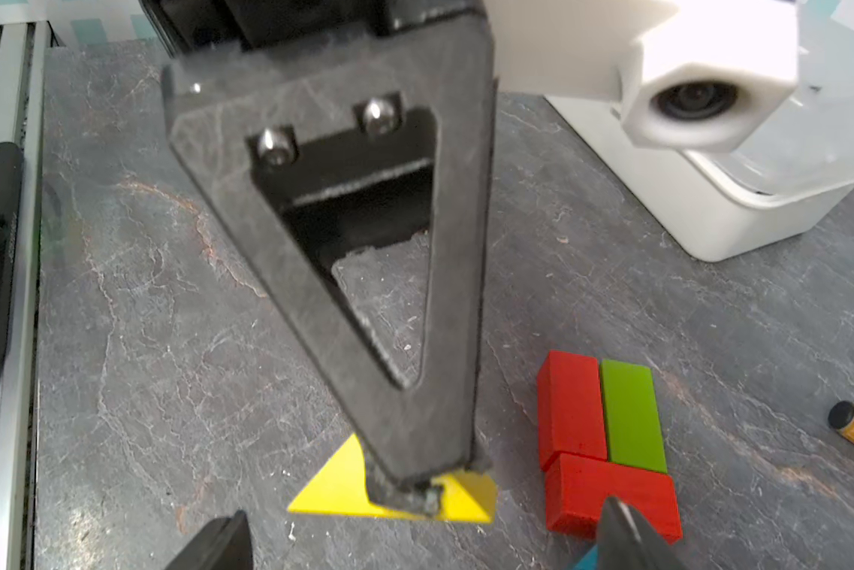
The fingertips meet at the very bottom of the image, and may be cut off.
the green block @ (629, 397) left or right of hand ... right
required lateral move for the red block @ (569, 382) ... right
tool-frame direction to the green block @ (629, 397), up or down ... down
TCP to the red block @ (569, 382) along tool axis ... 176 mm
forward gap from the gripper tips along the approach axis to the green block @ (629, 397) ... 171 mm
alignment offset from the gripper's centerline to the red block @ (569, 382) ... 94 mm to the right and 98 mm down
